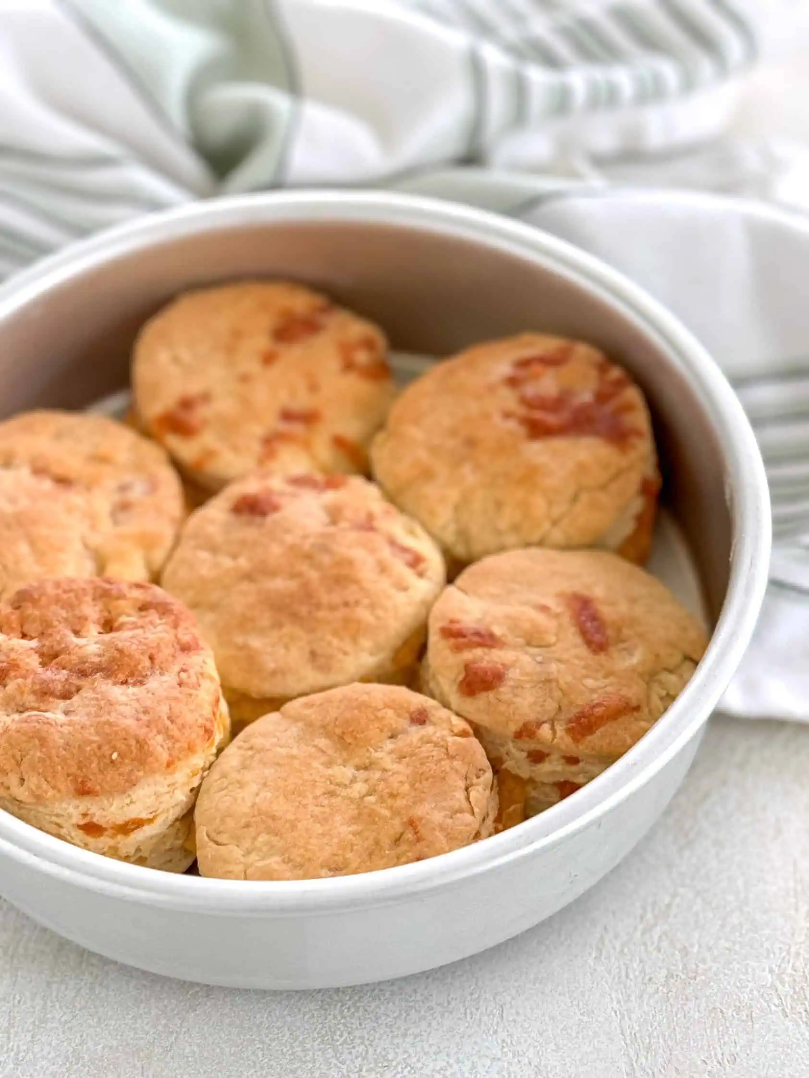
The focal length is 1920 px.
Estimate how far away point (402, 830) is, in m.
0.44
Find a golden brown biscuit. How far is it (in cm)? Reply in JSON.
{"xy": [344, 788], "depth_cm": 45.0}
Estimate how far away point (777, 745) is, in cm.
51.6
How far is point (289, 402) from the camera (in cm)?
55.2
